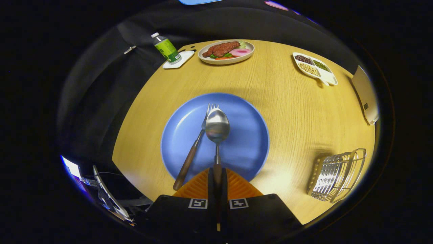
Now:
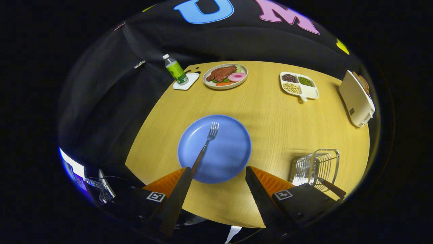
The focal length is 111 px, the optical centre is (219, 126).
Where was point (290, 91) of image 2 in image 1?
[308, 72]
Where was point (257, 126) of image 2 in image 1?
[272, 109]
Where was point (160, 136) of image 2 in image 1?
[144, 124]
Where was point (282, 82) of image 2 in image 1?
[297, 61]
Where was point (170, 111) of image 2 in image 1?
[157, 93]
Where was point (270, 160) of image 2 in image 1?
[291, 158]
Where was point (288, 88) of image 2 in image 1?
[305, 68]
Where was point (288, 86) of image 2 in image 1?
[304, 67]
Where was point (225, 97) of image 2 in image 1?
[226, 73]
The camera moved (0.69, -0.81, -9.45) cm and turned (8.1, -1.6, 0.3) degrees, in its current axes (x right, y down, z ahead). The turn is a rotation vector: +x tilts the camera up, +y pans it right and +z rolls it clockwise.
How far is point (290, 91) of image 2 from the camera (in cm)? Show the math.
Match in image 1: (308, 72)
Lens distortion: too large to triangulate
Estimated depth ≈ 31.3 cm
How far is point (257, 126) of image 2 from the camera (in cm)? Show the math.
Match in image 1: (272, 109)
Lens distortion: too large to triangulate
Estimated depth ≈ 29.6 cm
